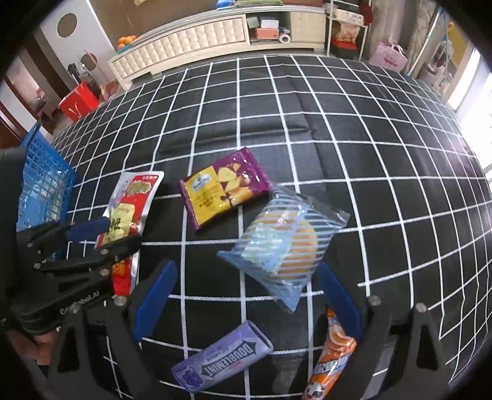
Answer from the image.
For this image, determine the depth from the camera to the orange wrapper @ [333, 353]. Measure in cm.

8.9 cm

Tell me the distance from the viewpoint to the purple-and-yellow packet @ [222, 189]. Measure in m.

0.160 m

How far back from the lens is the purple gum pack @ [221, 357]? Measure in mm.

101 mm

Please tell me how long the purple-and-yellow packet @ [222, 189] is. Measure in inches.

3.0 in

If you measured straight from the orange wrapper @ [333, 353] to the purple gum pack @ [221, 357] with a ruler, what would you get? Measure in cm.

7.7 cm

